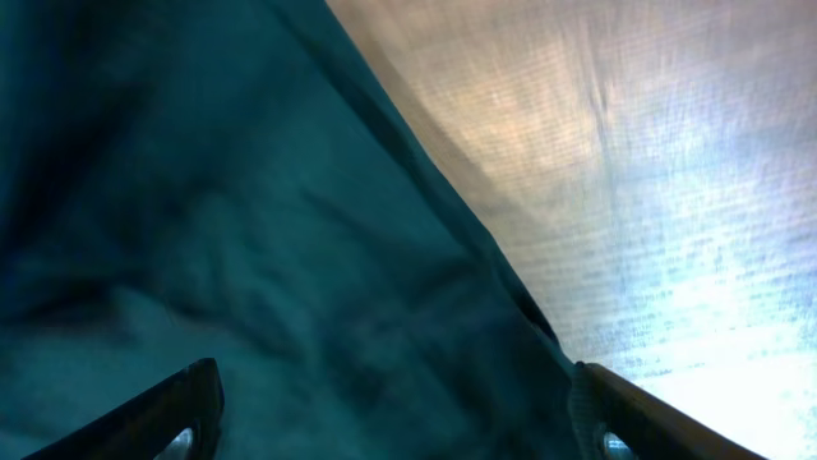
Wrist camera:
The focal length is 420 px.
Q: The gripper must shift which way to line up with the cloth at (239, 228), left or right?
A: Left.
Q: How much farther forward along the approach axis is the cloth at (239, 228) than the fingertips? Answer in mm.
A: 75 millimeters.
